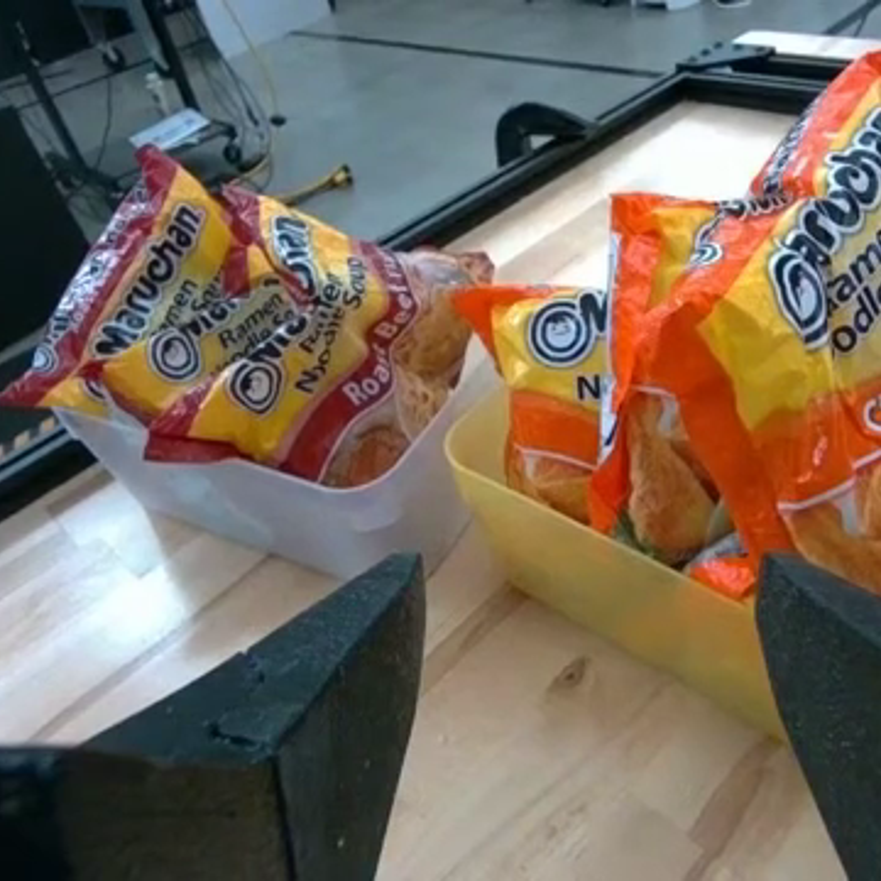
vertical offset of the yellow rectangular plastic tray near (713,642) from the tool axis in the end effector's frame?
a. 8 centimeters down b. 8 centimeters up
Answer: a.
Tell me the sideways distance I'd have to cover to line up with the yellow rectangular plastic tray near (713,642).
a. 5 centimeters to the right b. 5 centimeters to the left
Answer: a.
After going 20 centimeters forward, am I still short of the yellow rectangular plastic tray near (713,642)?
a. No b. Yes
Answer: a.
